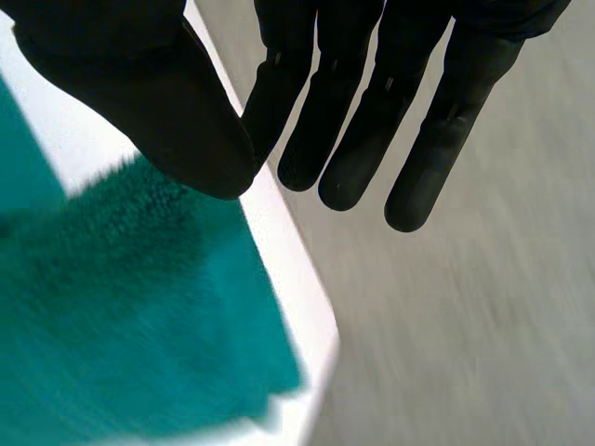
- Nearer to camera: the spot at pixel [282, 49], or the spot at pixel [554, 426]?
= spot at pixel [282, 49]
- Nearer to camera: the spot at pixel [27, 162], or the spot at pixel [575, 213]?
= spot at pixel [27, 162]
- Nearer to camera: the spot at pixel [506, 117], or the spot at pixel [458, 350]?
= spot at pixel [506, 117]
